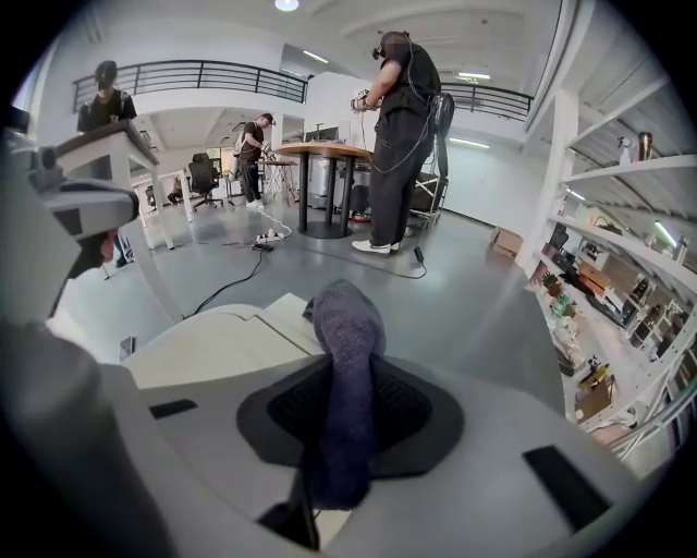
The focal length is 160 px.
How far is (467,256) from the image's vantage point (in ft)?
4.883

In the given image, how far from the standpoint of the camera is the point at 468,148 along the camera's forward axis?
3416mm

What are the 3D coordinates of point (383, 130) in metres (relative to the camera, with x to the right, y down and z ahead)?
(0.201, -0.848, 0.778)

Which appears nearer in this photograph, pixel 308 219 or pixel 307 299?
pixel 307 299

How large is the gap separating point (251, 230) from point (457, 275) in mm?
1914

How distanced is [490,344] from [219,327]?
37.15 inches

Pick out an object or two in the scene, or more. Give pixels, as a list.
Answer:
- dark cloth (343, 371)

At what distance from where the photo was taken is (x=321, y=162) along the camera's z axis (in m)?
2.140

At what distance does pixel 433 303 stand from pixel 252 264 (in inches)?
43.90

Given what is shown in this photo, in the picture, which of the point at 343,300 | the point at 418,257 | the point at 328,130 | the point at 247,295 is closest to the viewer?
the point at 343,300

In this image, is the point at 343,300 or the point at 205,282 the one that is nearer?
the point at 343,300

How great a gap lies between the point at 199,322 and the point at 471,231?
11.852 ft

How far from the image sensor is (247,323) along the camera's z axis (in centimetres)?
13.8

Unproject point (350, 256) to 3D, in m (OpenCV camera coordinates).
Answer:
(0.001, -0.123, 1.192)

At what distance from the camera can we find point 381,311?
745 millimetres

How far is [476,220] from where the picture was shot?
4125 mm

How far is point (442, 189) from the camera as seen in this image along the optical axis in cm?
224.6

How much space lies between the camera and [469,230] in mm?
2735
